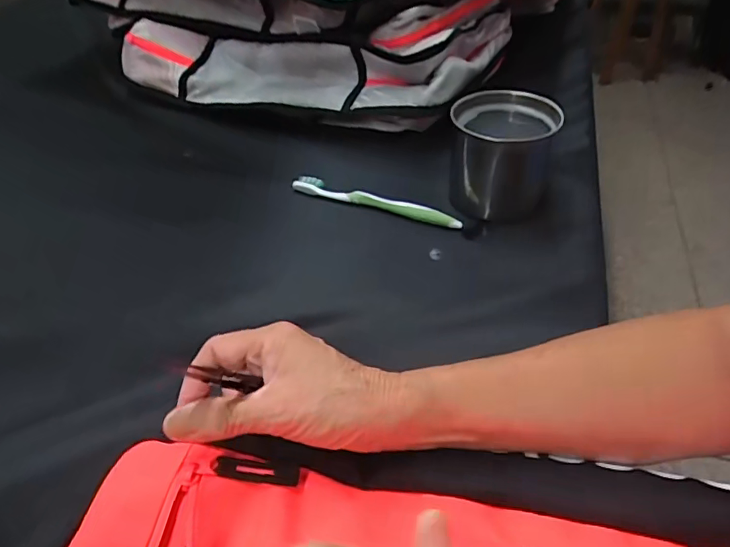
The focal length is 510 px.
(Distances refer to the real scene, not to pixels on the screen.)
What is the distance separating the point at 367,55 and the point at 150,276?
34.3 cm

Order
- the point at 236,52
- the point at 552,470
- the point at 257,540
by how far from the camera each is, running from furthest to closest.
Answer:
the point at 236,52 → the point at 552,470 → the point at 257,540

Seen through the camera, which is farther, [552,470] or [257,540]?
[552,470]

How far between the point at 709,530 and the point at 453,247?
11.15 inches

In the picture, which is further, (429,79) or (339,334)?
(429,79)

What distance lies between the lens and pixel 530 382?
29.9cm

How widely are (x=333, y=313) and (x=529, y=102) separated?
30.0 cm

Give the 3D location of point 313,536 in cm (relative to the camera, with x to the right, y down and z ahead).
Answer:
(-2.8, 14.3, 28.0)

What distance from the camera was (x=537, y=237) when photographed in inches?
19.70

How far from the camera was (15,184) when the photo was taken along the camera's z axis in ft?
2.06

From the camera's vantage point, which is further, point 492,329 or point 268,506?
point 492,329

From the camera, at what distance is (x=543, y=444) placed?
302 mm

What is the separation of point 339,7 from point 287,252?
304mm

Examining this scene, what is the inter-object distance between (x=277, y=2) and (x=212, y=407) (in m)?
0.52

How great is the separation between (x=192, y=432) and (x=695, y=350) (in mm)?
286

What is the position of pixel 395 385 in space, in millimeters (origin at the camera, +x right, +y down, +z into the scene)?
(18, 64, 293)

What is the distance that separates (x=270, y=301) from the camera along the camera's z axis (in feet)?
1.46

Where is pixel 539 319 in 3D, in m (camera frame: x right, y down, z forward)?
(0.141, 0.037, 0.410)

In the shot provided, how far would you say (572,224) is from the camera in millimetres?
514

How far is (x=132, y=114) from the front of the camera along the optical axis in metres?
0.72

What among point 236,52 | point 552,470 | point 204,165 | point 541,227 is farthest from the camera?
point 236,52

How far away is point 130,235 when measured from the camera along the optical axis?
1.666 ft

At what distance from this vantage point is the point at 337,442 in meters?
0.28
